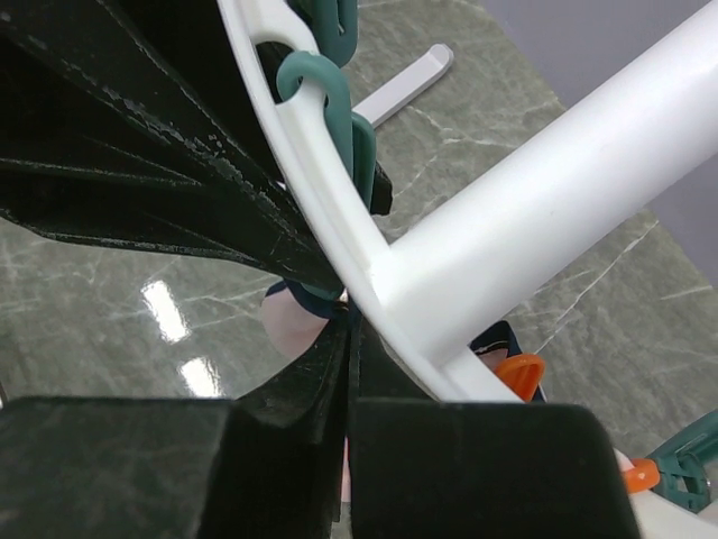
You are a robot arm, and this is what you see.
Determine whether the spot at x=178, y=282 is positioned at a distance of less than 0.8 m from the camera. yes
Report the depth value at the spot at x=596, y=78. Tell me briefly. 0.501 m from the camera.
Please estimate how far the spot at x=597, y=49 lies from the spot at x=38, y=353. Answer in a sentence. It's about 0.680 m.
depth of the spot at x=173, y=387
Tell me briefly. Somewhere near 0.447 m.
